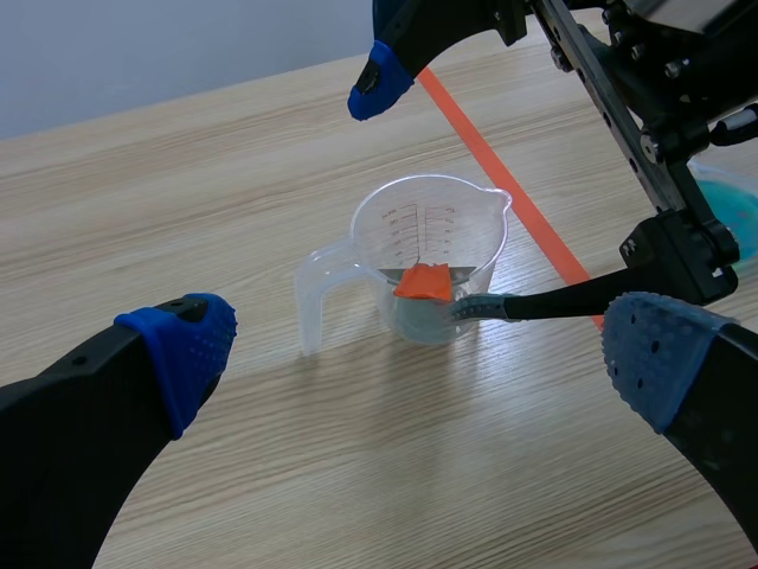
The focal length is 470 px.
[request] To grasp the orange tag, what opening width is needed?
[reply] Roughly 0.027 m.
